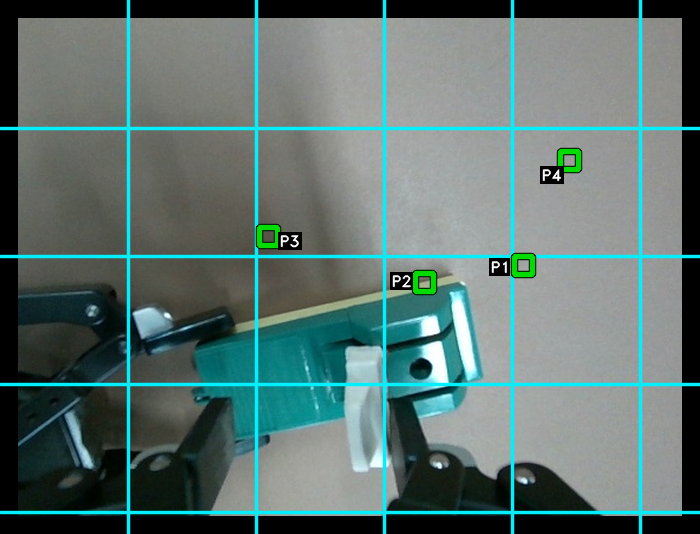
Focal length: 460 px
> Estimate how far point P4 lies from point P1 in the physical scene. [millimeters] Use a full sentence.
The segment joining point P1 and point P4 has a length of 53 mm.
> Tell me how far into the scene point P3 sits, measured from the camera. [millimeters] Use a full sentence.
The estimated depth of point P3 from the camera is 211 mm.
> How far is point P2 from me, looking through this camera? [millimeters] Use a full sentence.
Point P2 sits 215 mm from the camera.
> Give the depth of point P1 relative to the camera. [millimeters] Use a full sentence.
The distance from the camera to point P1 comes out to 219 mm.
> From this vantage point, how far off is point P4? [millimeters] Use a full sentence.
From the lens, point P4 is about 213 mm away.
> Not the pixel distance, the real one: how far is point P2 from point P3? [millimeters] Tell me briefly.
Straight-line distance, point P2 to point P3: 76 mm.
